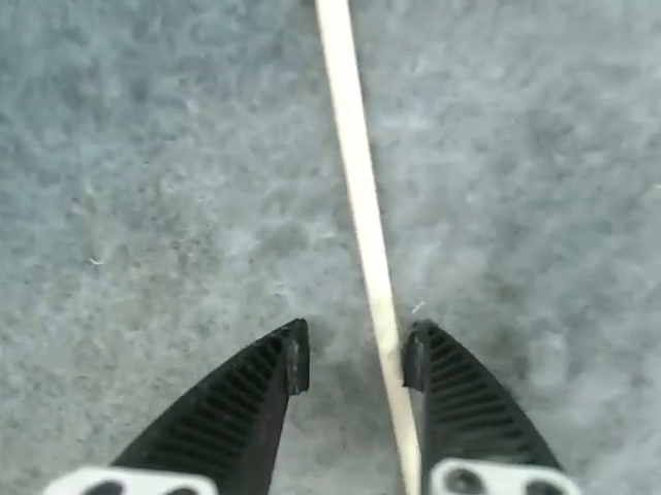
the spot at pixel <617, 127> distance from viewpoint	11.3cm.
farther one between the spot at pixel <410, 153> and the spot at pixel <619, 381>	The spot at pixel <619, 381>.
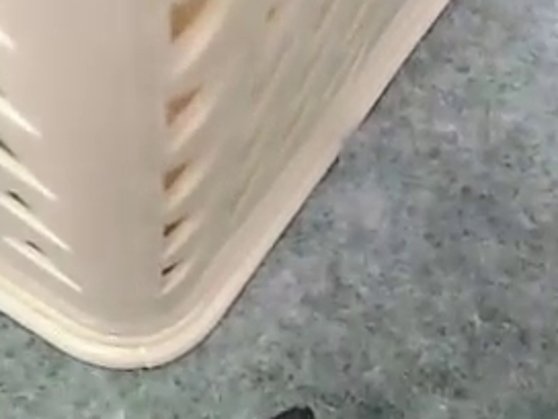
the spot at pixel <368, 124> distance from viewpoint	18.1cm.
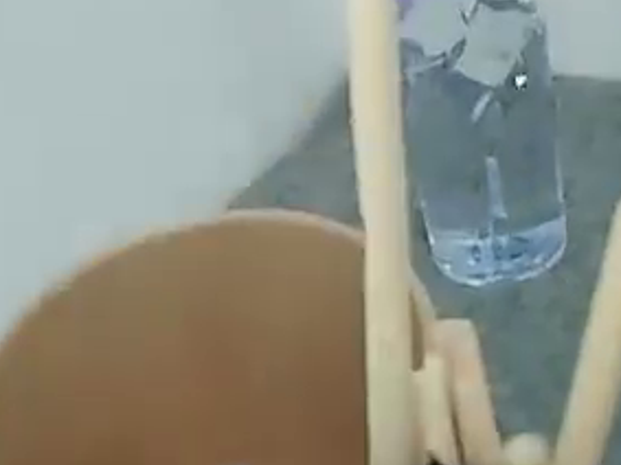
the spot at pixel <216, 104> distance from viewpoint	56.7cm.
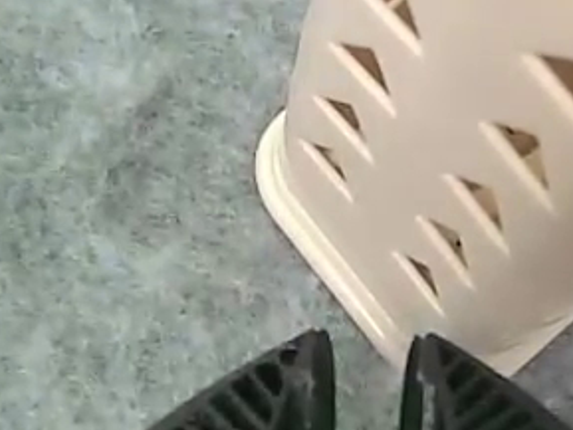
the spot at pixel <439, 24> distance from viewpoint	10.6cm.
